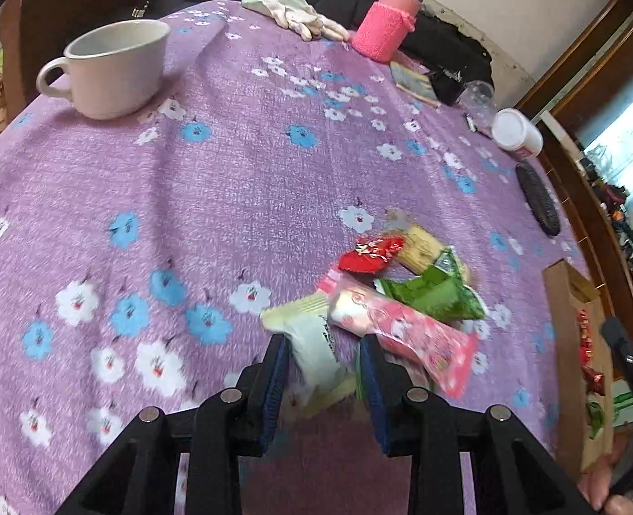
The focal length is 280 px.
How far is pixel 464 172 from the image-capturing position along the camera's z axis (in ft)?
0.927

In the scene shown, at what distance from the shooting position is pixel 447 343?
125mm

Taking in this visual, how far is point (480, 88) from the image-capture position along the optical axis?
0.402 metres

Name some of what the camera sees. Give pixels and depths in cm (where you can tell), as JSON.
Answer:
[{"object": "pink packet", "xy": [408, 331], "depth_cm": 12.7}, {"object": "purple flowered tablecloth", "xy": [236, 191], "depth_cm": 16.6}, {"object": "white mug", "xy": [114, 69]}, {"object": "pink bottle", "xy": [386, 23]}, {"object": "black case", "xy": [540, 200], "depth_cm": 33.4}, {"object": "white jar", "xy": [517, 134], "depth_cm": 38.4}]

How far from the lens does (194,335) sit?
0.391 feet

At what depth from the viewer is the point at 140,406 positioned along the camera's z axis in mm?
93

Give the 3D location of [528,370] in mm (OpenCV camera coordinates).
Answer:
(199, 104, 190)

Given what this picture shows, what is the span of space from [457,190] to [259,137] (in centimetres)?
20.1

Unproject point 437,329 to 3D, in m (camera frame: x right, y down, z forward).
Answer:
(0.061, 0.036, 0.129)

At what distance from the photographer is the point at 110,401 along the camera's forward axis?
88 mm

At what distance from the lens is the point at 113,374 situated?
0.310 feet

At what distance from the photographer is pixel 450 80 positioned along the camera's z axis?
38.3 cm

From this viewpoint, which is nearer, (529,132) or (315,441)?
(315,441)

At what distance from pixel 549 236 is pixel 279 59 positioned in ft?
1.600

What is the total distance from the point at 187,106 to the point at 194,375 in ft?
0.640

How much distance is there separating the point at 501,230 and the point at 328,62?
0.309 metres

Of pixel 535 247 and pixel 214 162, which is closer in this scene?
pixel 214 162

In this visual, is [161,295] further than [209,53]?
No
